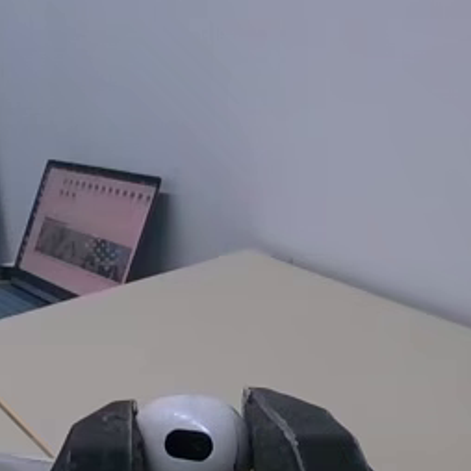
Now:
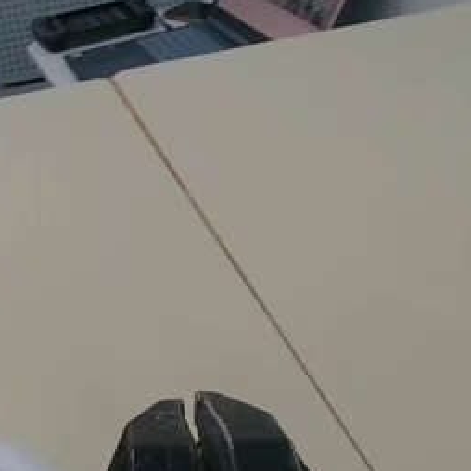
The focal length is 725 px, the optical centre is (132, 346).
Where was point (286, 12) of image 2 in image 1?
[84, 270]
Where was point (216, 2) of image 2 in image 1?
[17, 266]
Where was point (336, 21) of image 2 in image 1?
[129, 275]
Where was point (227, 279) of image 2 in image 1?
out of view
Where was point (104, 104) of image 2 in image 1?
out of view
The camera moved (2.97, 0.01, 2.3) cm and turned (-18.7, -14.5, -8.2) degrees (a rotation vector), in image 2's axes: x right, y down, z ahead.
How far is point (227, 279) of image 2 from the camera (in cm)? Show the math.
Same point in image 1: out of view, so can't triangulate
Estimated depth ~ 43.3 cm
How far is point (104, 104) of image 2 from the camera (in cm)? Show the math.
Same point in image 1: out of view, so can't triangulate
Estimated depth ~ 63.6 cm
